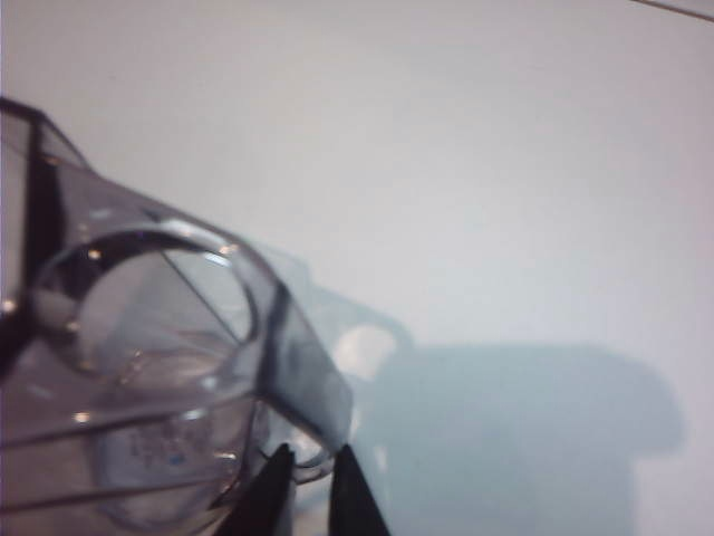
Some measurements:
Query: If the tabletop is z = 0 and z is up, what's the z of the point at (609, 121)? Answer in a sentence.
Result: Its height is 0.0 centimetres.
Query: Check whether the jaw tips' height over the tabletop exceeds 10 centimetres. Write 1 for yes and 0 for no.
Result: 0
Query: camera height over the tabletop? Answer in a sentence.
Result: It's 14.7 centimetres up.
